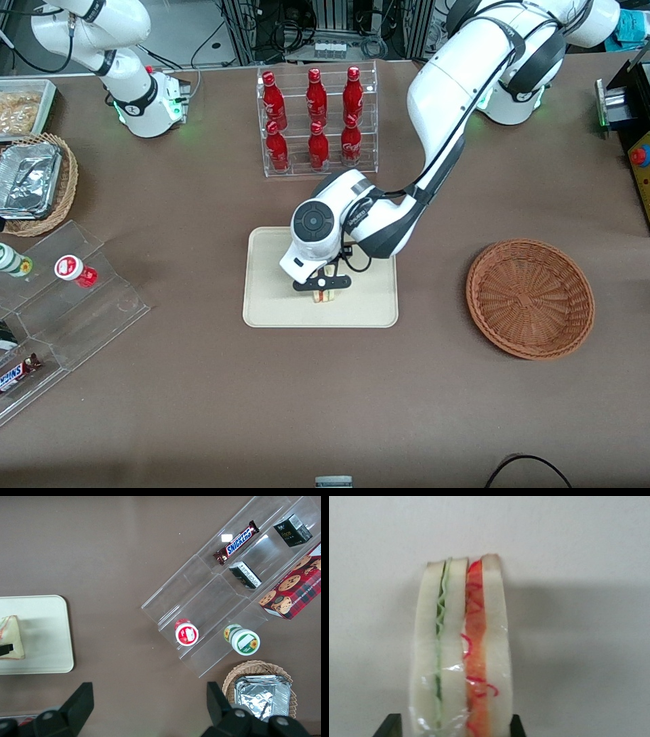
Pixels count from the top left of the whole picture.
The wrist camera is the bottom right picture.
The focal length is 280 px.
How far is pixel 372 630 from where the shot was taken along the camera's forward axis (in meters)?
0.185

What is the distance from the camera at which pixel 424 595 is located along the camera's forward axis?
0.478ft

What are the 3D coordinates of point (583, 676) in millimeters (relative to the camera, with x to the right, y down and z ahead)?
(68, 44, 201)

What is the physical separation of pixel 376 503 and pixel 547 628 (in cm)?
13.4

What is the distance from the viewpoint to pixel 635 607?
0.190m

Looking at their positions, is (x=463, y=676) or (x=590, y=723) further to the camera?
(x=590, y=723)

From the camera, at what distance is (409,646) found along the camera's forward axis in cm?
19.0

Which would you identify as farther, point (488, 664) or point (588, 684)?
point (588, 684)

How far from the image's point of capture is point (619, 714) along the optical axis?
0.210 meters

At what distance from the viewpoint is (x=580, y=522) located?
0.175m

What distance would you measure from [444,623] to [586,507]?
0.112 metres

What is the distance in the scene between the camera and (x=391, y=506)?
0.168m

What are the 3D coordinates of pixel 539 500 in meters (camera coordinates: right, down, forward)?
(0.029, -0.069, 0.171)

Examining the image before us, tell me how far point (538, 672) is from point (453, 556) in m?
0.100

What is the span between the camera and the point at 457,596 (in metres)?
0.145

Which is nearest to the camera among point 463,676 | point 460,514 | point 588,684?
point 463,676

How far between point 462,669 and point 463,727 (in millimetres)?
25
